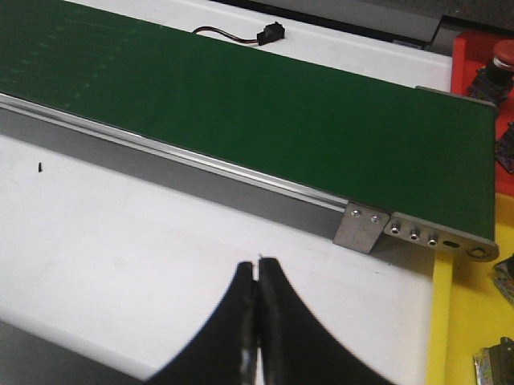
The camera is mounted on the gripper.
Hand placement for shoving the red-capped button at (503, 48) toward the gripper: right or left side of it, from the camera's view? right
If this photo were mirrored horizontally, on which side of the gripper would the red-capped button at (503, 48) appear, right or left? left
